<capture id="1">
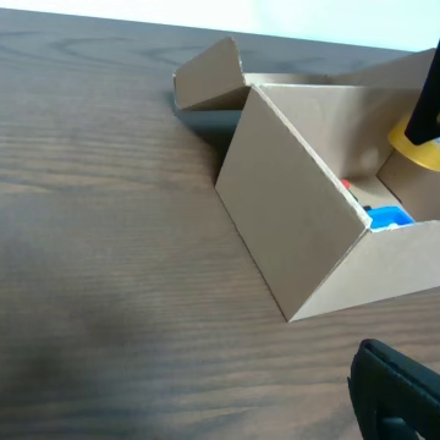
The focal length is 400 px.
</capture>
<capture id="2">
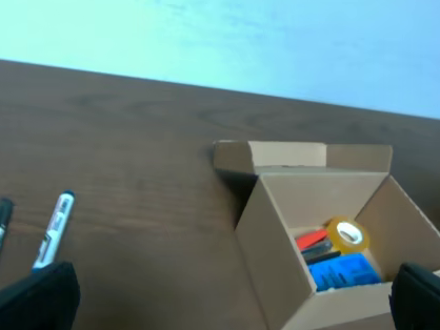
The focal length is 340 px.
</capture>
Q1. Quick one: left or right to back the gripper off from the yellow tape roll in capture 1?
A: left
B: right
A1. A: left

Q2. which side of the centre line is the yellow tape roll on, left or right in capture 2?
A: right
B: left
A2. A: right

